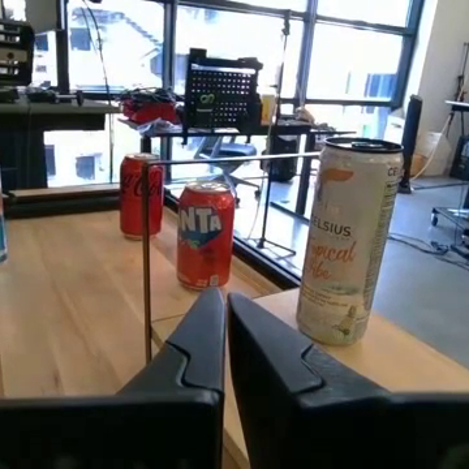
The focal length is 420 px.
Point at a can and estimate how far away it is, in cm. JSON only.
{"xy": [361, 162], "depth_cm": 28.1}
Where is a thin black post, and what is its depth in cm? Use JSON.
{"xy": [147, 262], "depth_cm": 33.7}
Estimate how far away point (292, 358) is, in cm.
6.9
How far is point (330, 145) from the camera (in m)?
0.295
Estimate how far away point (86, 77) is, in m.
3.506
